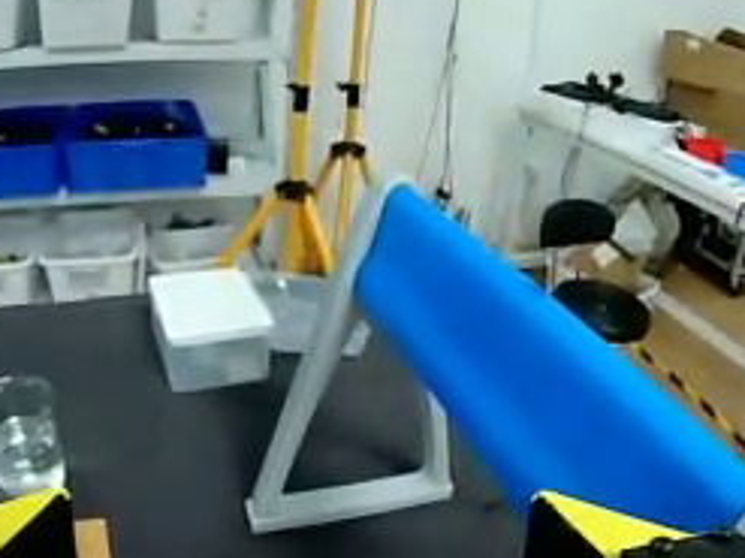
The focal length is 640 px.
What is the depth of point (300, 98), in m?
1.761
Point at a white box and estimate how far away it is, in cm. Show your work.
Location: (209, 312)
Opposite edges: (155, 337), (271, 320)
Size in pixels = √((271 - 155)² + (337 - 320)²) = 117 px
Physical size ≈ 11.2 cm
Distance = focal length · physical size / size in pixels = 640 · 11.2 / 117 = 61.3 cm
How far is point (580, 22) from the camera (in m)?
2.632
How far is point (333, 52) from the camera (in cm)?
231.6
